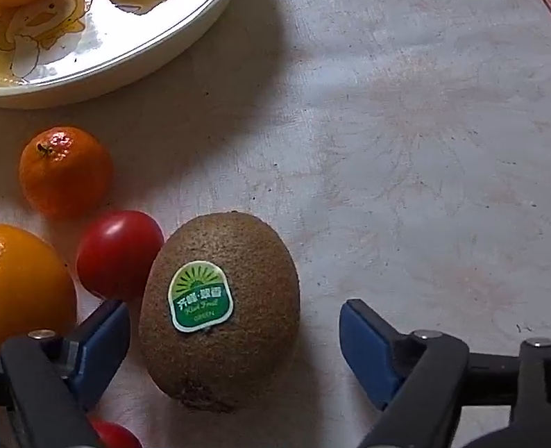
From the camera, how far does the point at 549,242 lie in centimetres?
18.5

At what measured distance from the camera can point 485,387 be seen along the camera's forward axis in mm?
89

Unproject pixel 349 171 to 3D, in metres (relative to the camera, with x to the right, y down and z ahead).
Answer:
(0.029, -0.021, 0.204)

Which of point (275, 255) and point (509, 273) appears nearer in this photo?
point (275, 255)

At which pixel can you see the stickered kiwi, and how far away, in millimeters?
[221,308], 139 millimeters

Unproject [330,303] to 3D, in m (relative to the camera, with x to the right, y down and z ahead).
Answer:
(0.019, 0.028, 0.180)

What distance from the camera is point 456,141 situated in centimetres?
20.8

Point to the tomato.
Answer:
[119, 253]

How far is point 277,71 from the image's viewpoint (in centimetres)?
23.1

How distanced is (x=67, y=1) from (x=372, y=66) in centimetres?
17.5

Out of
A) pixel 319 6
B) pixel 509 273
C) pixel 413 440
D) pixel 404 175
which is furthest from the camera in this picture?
pixel 319 6

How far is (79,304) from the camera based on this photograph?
0.18 m

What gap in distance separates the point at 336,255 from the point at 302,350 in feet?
0.12

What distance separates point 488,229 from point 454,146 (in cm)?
4.0

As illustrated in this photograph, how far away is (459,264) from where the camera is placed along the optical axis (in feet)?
0.60

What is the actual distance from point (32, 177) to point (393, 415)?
0.525 feet

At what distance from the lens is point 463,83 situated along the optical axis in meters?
0.22

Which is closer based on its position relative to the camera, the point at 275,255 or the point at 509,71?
the point at 275,255

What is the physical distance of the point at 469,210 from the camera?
0.634 feet
